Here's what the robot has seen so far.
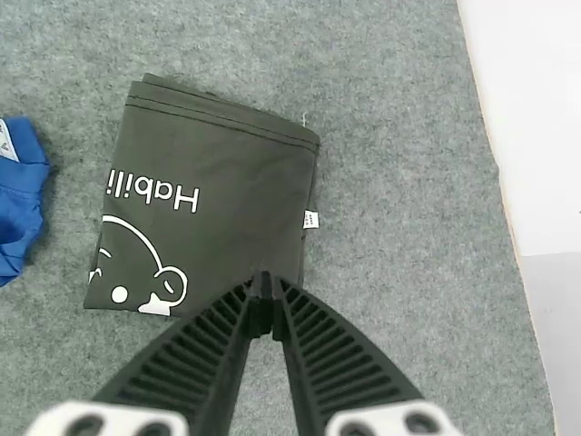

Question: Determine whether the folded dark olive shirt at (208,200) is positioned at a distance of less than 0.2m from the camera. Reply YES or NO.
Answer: NO

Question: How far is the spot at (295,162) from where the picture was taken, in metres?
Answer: 0.339m

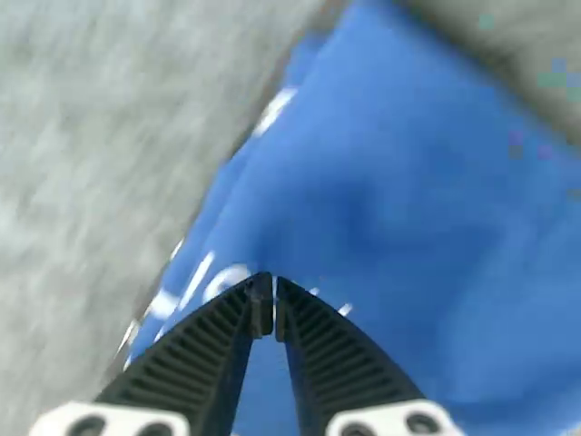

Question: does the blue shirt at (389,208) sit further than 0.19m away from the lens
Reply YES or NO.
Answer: NO

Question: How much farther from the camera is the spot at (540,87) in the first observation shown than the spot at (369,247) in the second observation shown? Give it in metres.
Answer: 0.242m

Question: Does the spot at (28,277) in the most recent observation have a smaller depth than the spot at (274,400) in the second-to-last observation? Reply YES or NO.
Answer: YES

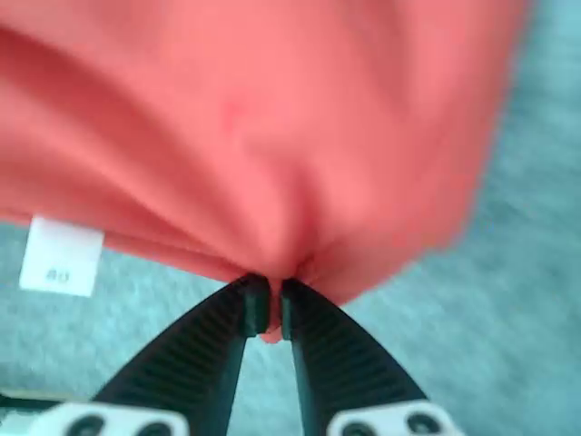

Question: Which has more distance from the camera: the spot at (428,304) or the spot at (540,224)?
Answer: the spot at (428,304)

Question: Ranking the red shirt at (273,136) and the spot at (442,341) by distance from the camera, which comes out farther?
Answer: the spot at (442,341)

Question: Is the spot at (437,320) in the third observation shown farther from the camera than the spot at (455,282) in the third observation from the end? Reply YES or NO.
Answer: NO

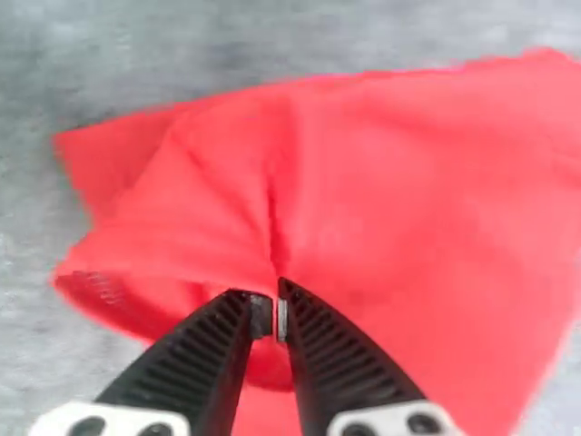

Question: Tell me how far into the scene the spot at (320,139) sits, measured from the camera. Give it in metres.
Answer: 0.148m

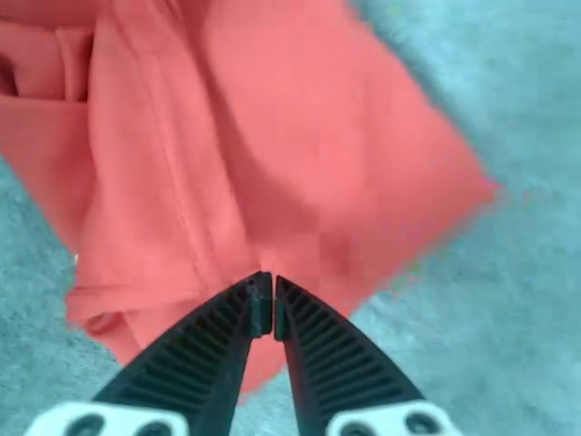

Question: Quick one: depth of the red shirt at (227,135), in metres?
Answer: 0.151m

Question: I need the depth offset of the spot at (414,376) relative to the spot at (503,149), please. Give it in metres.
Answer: 0.034m

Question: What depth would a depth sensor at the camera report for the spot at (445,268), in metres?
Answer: 0.178m

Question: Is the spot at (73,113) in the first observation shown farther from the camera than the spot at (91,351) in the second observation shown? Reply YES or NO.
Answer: YES

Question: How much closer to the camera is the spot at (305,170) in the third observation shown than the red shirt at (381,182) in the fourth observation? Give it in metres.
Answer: 0.038m

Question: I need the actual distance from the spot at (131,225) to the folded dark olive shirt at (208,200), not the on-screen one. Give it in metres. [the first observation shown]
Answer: 0.059m

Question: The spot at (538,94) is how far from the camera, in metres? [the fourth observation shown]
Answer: 0.160m

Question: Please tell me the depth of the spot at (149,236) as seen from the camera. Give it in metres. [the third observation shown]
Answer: 0.141m

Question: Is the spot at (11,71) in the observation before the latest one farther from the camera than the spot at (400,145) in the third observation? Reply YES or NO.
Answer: YES

